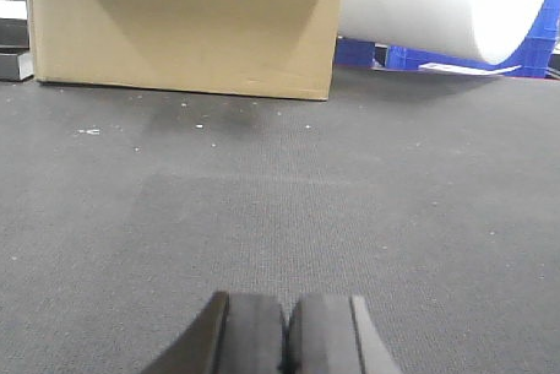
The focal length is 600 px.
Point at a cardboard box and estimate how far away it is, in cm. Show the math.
Location: (200, 15)
Edges: (30, 19), (337, 19)
Apparent size = 337 - 30 = 307 px
Real size ~ 43.7 cm
Depth = focal length * real size / apparent size = 600 * 43.7 / 307 = 85.4 cm
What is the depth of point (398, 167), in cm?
66.9
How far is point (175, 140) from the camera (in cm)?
69.9
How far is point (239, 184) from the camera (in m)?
0.59
